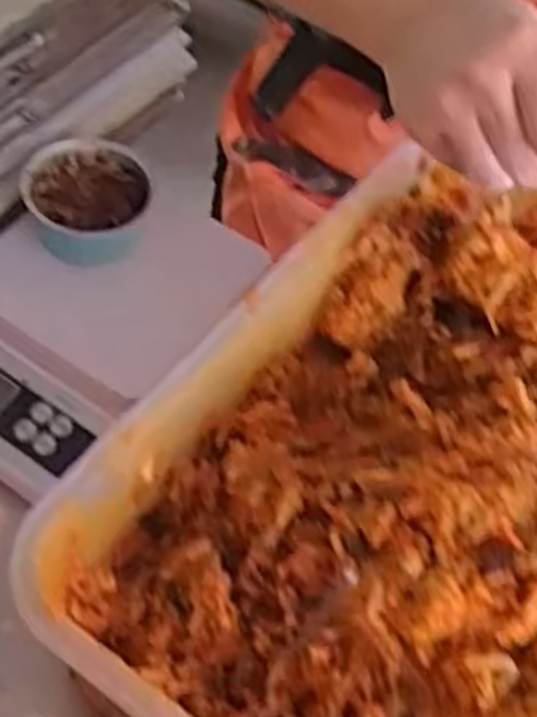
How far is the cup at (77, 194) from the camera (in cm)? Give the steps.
Edge pixels: (20, 198), (151, 198)
True size ≈ 8.1 cm
Apparent size = 151 - 20 = 131 px
Focal length ≈ 1020 px
Distance = focal length * true size / apparent size = 1020 * 8.1 / 131 = 63.1 cm
